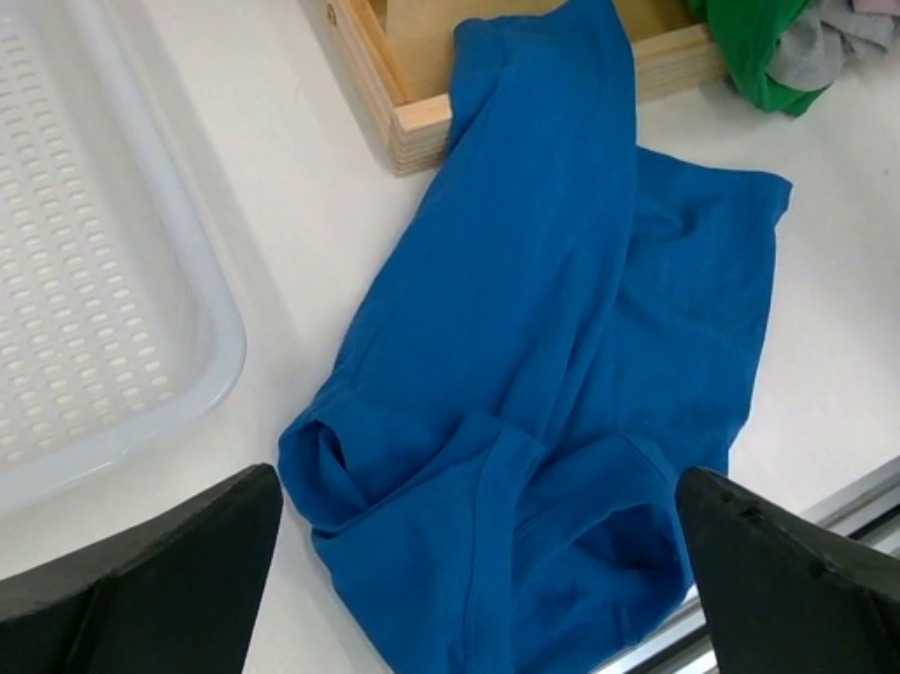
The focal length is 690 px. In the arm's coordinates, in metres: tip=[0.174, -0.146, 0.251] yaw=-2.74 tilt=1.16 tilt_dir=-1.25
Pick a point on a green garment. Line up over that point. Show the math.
Green garment: pixel (748, 7)
Going straight down, the gripper lands at: (409, 550)
Offset right in the image ≈ 0.185 m
Offset up in the image ≈ 0.321 m
Image right, in the arm's axes = (cos(yaw), sin(yaw)) = (cos(-2.74), sin(-2.74)) = (-0.920, -0.391)
Image up, in the arm's axes = (-sin(yaw), cos(yaw)) = (0.391, -0.920)
Move = offset right × image right + offset up × image up = 0.185 × (-0.920, -0.391) + 0.321 × (0.391, -0.920) = (-0.045, -0.368) m
New position = tip + move = (0.174, -0.146) + (-0.045, -0.368) = (0.129, -0.514) m
Length of the move = √((-0.045)² + (-0.368)²) = 0.371 m
Already lined up (within 0.02 m)? 0.371 ≥ 0.02, so no
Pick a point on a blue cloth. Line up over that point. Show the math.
Blue cloth: pixel (550, 352)
Going straight down, the gripper lands at: (409, 550)
Offset right in the image ≈ 0.082 m
Offset up in the image ≈ 0.121 m
Image right, in the arm's axes = (cos(yaw), sin(yaw)) = (cos(-2.74), sin(-2.74)) = (-0.920, -0.391)
Image up, in the arm's axes = (-sin(yaw), cos(yaw)) = (0.391, -0.920)
Move = offset right × image right + offset up × image up = 0.082 × (-0.920, -0.391) + 0.121 × (0.391, -0.920) = (-0.028, -0.143) m
New position = tip + move = (0.174, -0.146) + (-0.028, -0.143) = (0.146, -0.289) m
Length of the move = √((-0.028)² + (-0.143)²) = 0.146 m
Already lined up (within 0.02 m)? 0.146 ≥ 0.02, so no
